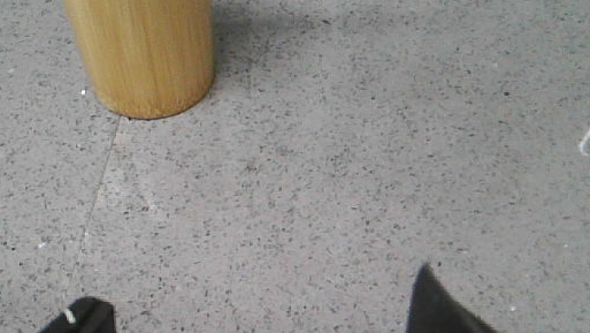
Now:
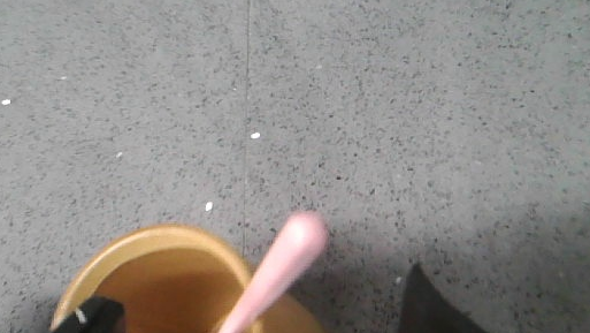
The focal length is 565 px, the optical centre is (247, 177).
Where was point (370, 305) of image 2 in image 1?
[250, 44]
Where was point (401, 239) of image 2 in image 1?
[282, 12]
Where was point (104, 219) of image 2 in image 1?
out of view
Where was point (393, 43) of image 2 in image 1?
out of view
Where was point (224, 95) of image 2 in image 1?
out of view
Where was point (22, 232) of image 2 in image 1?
out of view
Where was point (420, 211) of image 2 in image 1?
out of view
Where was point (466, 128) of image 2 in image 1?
out of view
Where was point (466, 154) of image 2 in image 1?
out of view
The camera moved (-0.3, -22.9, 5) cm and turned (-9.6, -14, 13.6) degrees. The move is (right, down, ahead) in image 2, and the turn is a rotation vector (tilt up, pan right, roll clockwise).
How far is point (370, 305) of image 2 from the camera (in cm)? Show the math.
Match in image 1: (250, 44)
Lens distortion: small
Corrected for the turn = (250, 44) rotated by (9.6, 14, -13.6) degrees = (348, -79)
Shift in y = -79 - 305 = -384 px
Pixels from centre = -79 - 177 = -256 px
Depth = (focal length × move down - pixels from centre × move ahead) / shift = (565 × (-22.9) - (-256) × 5) / (-384) = (-12938.5 - (-1280)) / (-384) = -11658.5 / (-384) = 30.4 cm
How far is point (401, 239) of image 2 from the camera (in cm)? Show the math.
Match in image 1: (282, 12)
Lens distortion: small
Corrected for the turn = (282, 12) rotated by (9.6, 14, -13.6) degrees = (375, -127)
Shift in y = -127 - 239 = -366 px
Pixels from centre = -127 - 177 = -304 px
Depth = (focal length × move down - pixels from centre × move ahead) / shift = (565 × (-22.9) - (-304) × 5) / (-366) = (-12938.5 - (-1520)) / (-366) = -11418.5 / (-366) = 31.2 cm
